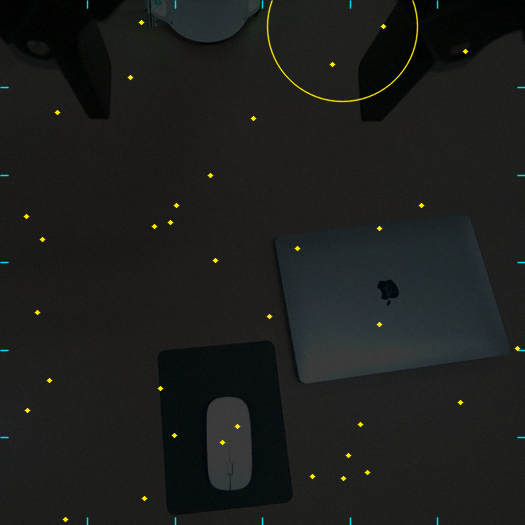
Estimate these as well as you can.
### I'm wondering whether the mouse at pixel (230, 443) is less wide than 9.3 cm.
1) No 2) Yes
2)

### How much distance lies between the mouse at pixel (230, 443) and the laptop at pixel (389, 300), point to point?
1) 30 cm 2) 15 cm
1)

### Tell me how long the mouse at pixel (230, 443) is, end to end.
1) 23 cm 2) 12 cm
2)

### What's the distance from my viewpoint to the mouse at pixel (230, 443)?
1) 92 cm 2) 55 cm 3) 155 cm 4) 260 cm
2)

